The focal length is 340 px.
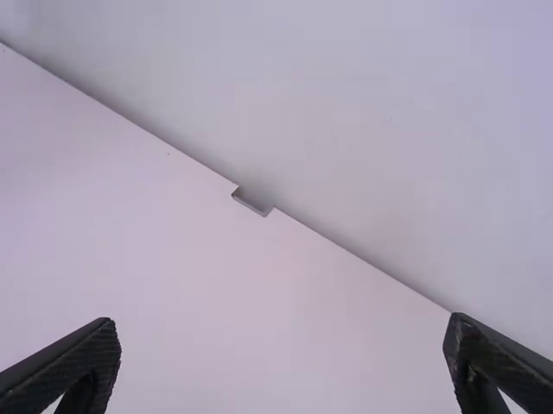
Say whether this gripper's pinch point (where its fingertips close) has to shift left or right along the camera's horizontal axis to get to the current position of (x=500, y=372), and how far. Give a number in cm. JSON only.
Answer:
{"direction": "right", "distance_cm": 4.6}

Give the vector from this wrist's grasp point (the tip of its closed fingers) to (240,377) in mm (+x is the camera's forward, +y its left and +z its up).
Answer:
(254, 39, -137)

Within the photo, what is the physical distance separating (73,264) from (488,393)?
0.402 metres

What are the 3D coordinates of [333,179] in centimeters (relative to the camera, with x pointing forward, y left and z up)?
(49.4, -8.1, 4.5)

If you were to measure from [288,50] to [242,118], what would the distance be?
123 millimetres

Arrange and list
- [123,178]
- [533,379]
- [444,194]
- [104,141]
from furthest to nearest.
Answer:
[104,141]
[123,178]
[444,194]
[533,379]

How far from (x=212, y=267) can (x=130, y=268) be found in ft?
0.311

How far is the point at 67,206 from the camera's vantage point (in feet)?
1.372

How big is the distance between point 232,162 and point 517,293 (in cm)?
46.1

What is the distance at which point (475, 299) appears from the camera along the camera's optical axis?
0.500 m

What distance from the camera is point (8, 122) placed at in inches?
18.85

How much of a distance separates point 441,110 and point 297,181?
22.1 cm

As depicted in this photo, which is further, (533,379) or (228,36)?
(228,36)

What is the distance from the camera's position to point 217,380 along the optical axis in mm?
339

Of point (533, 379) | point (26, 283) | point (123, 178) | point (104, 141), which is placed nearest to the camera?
point (533, 379)

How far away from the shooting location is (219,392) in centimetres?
33.2

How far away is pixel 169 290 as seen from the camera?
1.274ft

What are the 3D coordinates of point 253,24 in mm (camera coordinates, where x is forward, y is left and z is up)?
(424, 30, 235)

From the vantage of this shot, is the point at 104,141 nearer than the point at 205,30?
No

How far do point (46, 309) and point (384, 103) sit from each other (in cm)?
43.0

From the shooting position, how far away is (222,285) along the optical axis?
415 mm

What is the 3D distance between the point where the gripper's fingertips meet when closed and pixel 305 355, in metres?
0.322

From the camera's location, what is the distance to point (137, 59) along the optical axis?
0.527m

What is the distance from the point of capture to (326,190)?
50.9 centimetres

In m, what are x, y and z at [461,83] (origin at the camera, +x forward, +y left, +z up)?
(0.362, -0.198, 0.138)

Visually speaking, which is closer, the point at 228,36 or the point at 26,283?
the point at 26,283

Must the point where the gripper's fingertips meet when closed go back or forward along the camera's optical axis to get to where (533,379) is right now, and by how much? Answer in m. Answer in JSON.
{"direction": "back", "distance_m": 0.033}
